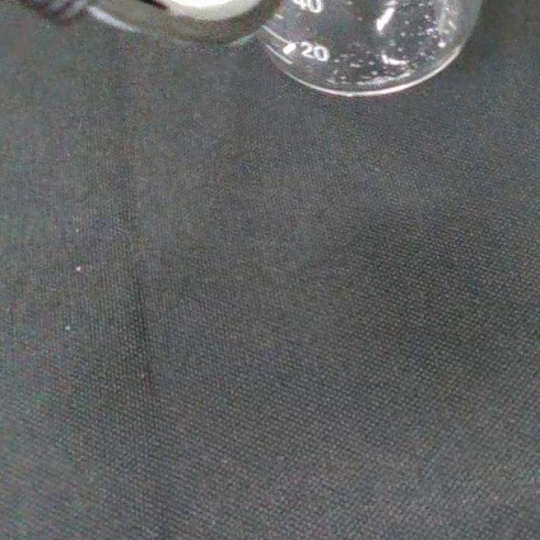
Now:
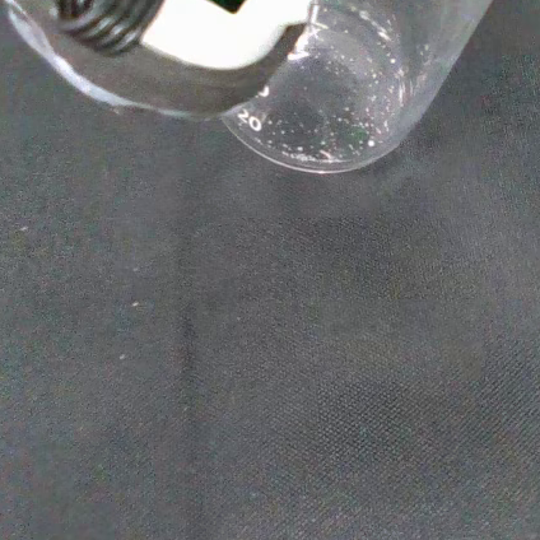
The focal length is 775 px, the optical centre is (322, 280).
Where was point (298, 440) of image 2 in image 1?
[268, 393]
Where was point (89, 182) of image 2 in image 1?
[21, 147]
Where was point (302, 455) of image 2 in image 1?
[274, 409]
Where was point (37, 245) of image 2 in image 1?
out of view
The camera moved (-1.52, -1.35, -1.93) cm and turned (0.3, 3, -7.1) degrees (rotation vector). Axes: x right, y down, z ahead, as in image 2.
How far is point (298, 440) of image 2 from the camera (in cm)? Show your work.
In image 1: (268, 393)
Lens distortion: small
Corrected for the turn = (268, 393) rotated by (-0.3, -3, 7.1) degrees = (213, 388)
Shift in x = 213 − 298 = -85 px
Pixels from centre = 213 − 322 = -109 px
Depth = (focal length × move right − pixels from centre × move ahead) ÷ shift = (775 × (-1.52) − (-109) × (-1.93)) ÷ (-85) = (-1178 − 210.37) ÷ (-85) = -1388.37 ÷ (-85) = 16.3 cm
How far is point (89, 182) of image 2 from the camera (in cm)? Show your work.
In image 1: (21, 147)
Lens distortion: small
Corrected for the turn = (21, 147) rotated by (-0.3, -3, 7.1) degrees = (-7, 109)
Shift in x = -7 − 89 = -96 px
Pixels from centre = -7 − 322 = -329 px
Depth = (focal length × move right − pixels from centre × move ahead) ÷ shift = (775 × (-1.52) − (-329) × (-1.93)) ÷ (-96) = (-1178 − 634.97) ÷ (-96) = -1812.97 ÷ (-96) = 18.9 cm
